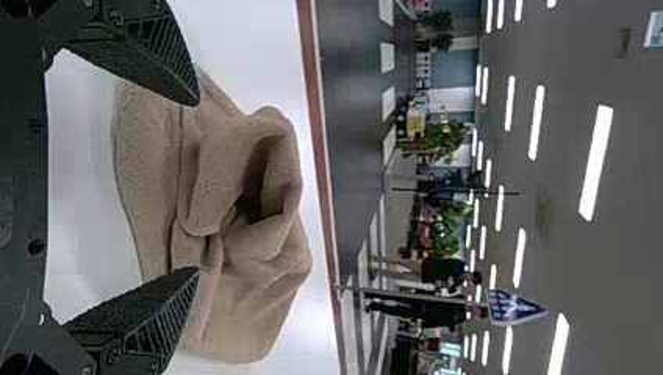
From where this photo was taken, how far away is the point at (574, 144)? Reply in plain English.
430 cm or so.
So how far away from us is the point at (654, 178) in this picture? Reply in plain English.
273 cm.
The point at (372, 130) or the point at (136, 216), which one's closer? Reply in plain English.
That's the point at (136, 216).
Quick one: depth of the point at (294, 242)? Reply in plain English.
Roughly 40 cm from the viewpoint.
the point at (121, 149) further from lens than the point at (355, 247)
no
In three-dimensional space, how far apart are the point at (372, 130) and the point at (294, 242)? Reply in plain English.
~541 cm
